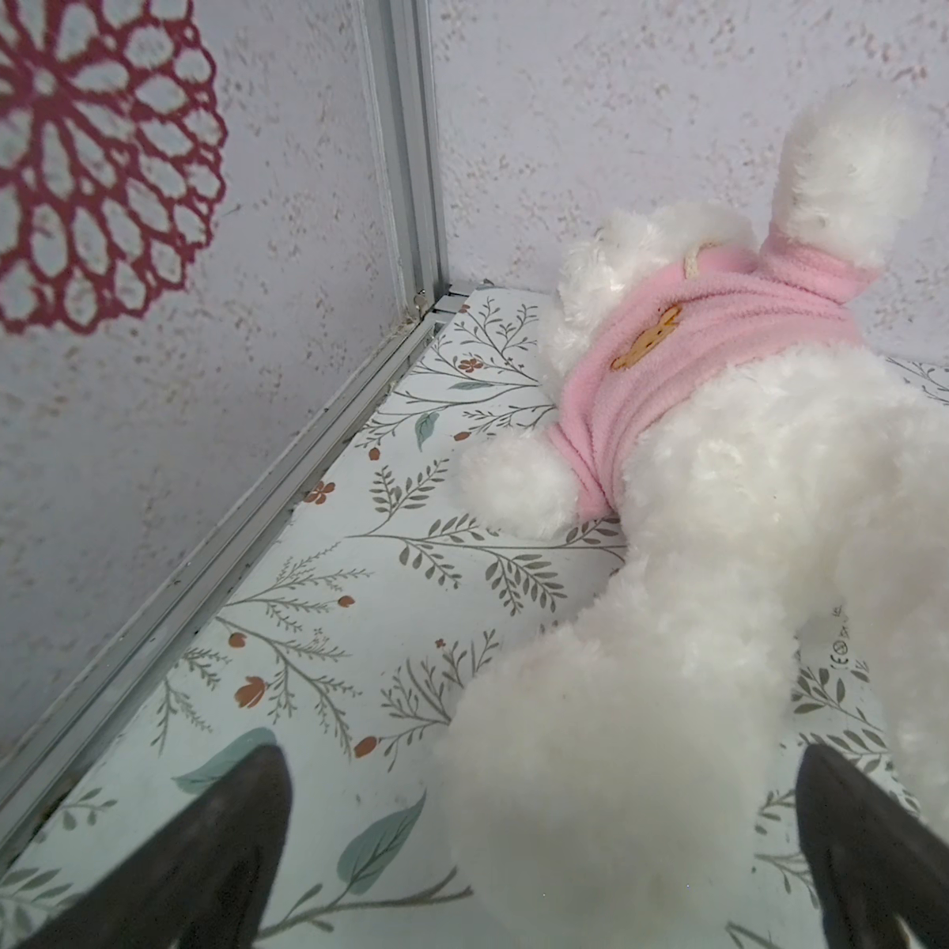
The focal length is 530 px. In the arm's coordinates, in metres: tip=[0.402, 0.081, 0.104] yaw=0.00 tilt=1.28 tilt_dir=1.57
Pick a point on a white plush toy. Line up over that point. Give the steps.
White plush toy: at (731, 493)
Spot straight below the gripper: (550, 811)
Offset right in the picture ≈ 0.059 m
Offset up in the picture ≈ 0.086 m
Picture right, in the arm's axes = (cos(yaw), sin(yaw)) = (cos(0.00), sin(0.00)) = (1.000, 0.000)
Picture up, in the arm's axes = (-sin(yaw), cos(yaw)) = (0.000, 1.000)
Move = offset right · picture right + offset up · picture up = 0.059 · (1.000, 0.000) + 0.086 · (0.000, 1.000) = (0.059, 0.086) m
Goal = tip + move = (0.402, 0.081) + (0.059, 0.086) = (0.461, 0.167) m
Length of the move = √(0.059² + 0.086²) = 0.104 m
Lined up before moving (within 0.02 m)? 0.104 ≥ 0.02, so no
